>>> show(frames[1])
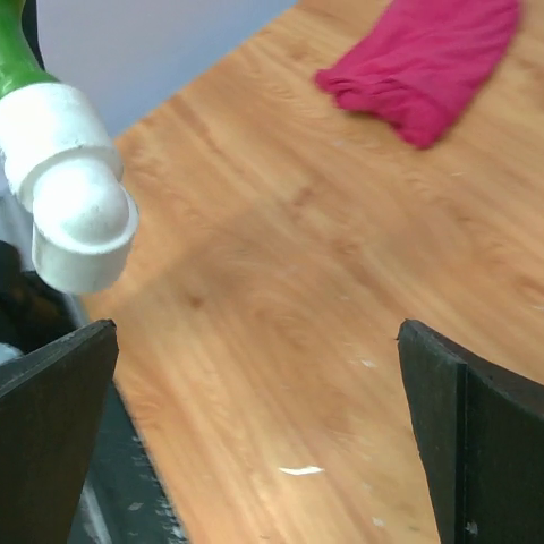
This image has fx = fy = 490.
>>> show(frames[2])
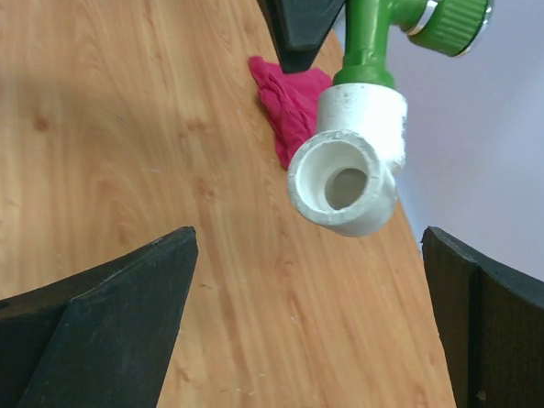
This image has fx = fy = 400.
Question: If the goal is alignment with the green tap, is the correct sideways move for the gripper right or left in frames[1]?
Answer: left

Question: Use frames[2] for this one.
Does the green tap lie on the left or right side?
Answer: right

